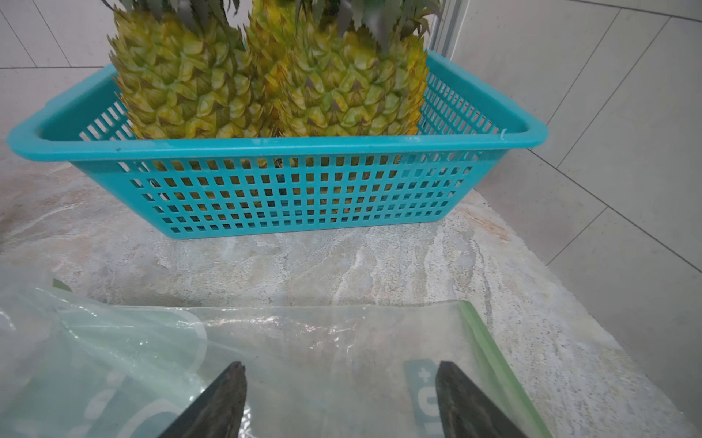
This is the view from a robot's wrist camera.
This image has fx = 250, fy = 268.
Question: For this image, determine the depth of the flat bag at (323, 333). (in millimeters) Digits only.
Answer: 182

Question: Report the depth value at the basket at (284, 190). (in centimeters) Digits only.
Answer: 19.9

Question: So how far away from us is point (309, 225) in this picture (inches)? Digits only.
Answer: 9.4

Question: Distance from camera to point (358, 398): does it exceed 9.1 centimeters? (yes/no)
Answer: yes

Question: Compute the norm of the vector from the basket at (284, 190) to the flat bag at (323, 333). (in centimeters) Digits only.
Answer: 10.8

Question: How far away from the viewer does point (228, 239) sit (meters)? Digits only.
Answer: 0.237

